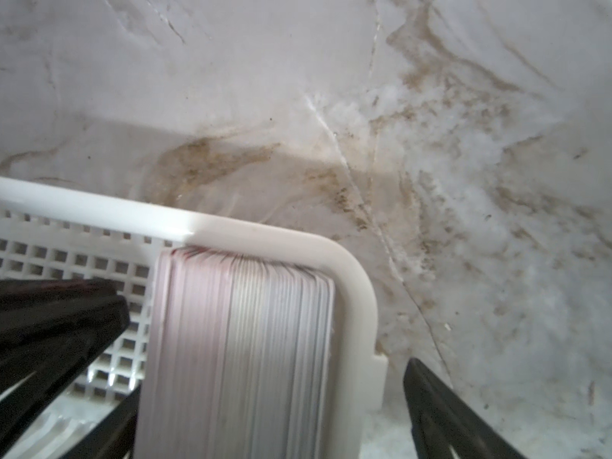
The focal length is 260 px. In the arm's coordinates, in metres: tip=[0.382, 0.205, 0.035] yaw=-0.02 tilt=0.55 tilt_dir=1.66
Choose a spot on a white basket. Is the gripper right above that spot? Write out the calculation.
White basket: at (8, 228)
Spot straight below the gripper: (289, 375)
Error right in the picture ≈ -0.130 m
Error up in the picture ≈ 0.053 m
Picture right, in the arm's axes = (cos(yaw), sin(yaw)) = (cos(-0.02), sin(-0.02)) = (1.000, -0.020)
Picture up, in the arm's axes = (-sin(yaw), cos(yaw)) = (0.020, 1.000)
Move = error right * picture right + error up * picture up = -0.130 * (1.000, -0.020) + 0.053 * (0.020, 1.000) = (-0.129, 0.056) m
Goal = tip + move = (0.382, 0.205) + (-0.129, 0.056) = (0.253, 0.261) m
Distance to move = sqrt((-0.129)^2 + 0.056^2) = 0.141 m
Lined up (within 0.02 m)? 0.141 >= 0.02, so no
